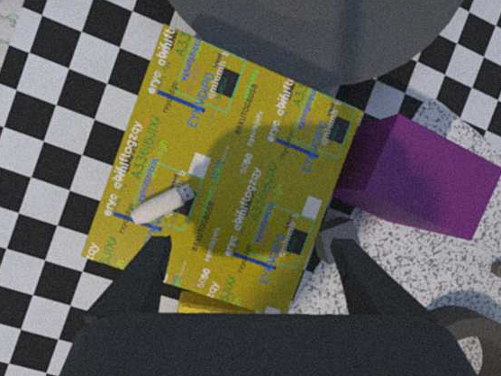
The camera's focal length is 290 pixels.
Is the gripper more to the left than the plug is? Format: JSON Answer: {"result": false}
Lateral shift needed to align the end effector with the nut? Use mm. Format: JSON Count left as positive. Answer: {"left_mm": -233}
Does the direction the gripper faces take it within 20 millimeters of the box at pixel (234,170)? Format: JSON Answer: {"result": true}
